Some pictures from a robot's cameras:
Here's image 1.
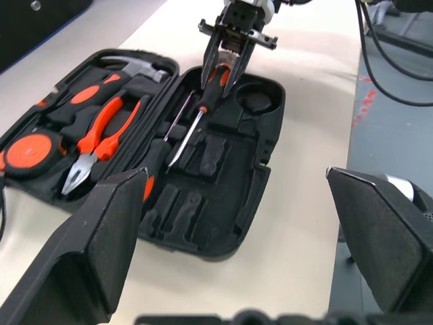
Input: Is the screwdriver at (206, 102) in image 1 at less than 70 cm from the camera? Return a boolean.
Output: true
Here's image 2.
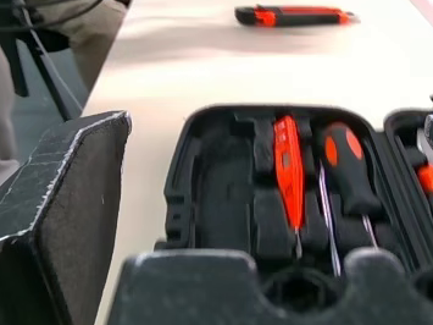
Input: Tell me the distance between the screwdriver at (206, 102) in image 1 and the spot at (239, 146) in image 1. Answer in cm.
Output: Just about 6.5 cm.
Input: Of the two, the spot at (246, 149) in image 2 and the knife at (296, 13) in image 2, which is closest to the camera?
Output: That would be the spot at (246, 149) in image 2.
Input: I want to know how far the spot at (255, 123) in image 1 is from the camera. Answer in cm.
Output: 31.5 cm from the camera.
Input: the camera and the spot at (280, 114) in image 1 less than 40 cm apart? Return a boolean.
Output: true
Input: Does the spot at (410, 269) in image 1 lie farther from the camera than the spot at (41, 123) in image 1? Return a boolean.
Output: false
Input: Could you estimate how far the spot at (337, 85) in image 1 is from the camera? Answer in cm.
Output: Close to 38.0 cm.
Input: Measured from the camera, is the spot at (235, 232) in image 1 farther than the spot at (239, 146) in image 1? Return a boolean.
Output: false
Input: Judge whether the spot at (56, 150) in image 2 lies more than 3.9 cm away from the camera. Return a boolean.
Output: true
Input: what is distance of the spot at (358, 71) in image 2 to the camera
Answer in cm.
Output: About 47.9 cm from the camera.
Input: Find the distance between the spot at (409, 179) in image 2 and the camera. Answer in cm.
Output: Estimated at 30.4 cm.
